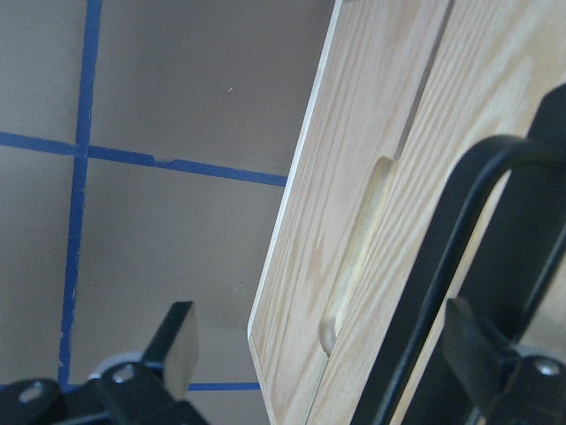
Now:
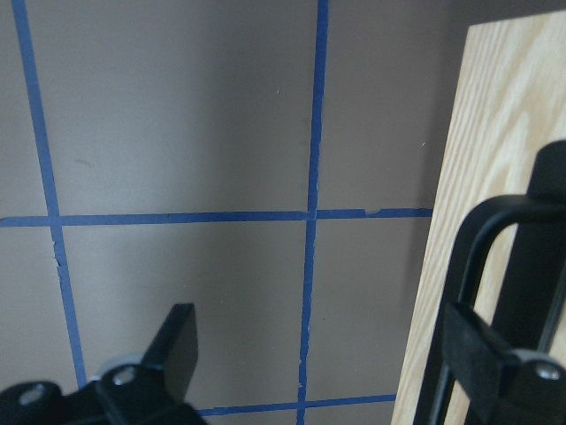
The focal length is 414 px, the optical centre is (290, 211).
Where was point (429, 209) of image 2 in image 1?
[234, 169]
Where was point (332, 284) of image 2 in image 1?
[107, 243]
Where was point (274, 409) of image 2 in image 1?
hidden
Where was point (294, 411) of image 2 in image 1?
hidden
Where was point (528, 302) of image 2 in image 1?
moved
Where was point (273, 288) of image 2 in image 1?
[26, 237]
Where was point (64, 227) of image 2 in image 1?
out of view
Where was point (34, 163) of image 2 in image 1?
out of view
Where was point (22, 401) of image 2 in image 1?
on the gripper
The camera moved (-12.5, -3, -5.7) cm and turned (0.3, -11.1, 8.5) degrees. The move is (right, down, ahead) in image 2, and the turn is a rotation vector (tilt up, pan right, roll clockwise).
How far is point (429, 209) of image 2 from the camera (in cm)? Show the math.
Same point in image 1: (234, 169)
Lens distortion: small
Without the rotation = (234, 169) rotated by (-0.3, 11.1, -8.5) degrees = (309, 174)
Disparity in x = 309 - 429 = -120 px
Pixels from centre = 309 - 290 = 19 px
Depth = (focal length * move right - pixels from centre * move ahead) / disparity = (414 * (-12.5) - 19 * (-5.7)) / (-120) = (-5175 - (-108.3)) / (-120) = -5066.7 / (-120) = 42.2 cm
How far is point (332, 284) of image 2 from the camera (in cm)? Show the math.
Same point in image 1: (107, 243)
Lens distortion: small
Without the rotation = (107, 243) rotated by (-0.3, 11.1, -8.5) degrees = (202, 263)
Disparity in x = 202 - 332 = -130 px
Pixels from centre = 202 - 290 = -88 px
Depth = (focal length * move right - pixels from centre * move ahead) / disparity = (414 * (-12.5) - (-88) * (-5.7)) / (-130) = (-5175 - 501.6) / (-130) = -5676.6 / (-130) = 43.7 cm
